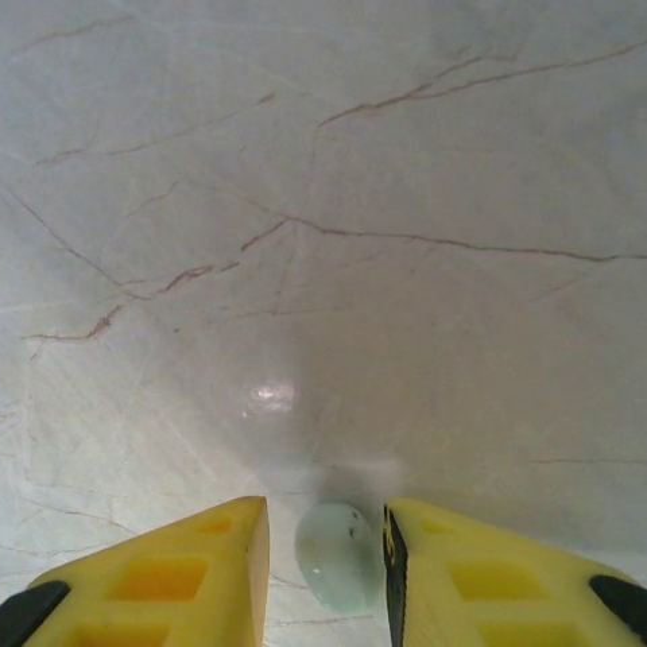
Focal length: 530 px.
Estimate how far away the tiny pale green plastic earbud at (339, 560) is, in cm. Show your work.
Actual size: about 2.2 cm
Opposite edges: (339, 502), (339, 613)
Apparent size = 613 - 502 = 111 px
Distance = focal length * actual size / apparent size = 530 * 2.2 / 111 = 10.5 cm
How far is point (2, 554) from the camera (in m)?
0.155
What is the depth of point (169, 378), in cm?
10.4
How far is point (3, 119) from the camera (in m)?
0.091
